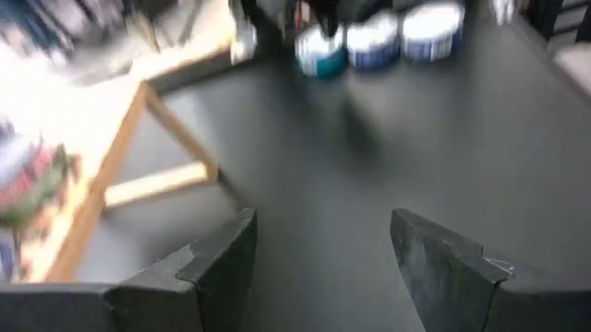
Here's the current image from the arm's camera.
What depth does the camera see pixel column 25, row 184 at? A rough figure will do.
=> 22 cm
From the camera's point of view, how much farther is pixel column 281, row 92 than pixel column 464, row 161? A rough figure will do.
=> 19 cm
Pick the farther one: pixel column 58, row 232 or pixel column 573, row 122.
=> pixel column 573, row 122
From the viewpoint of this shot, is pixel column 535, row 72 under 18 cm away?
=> no
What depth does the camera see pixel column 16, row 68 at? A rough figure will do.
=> 393 cm
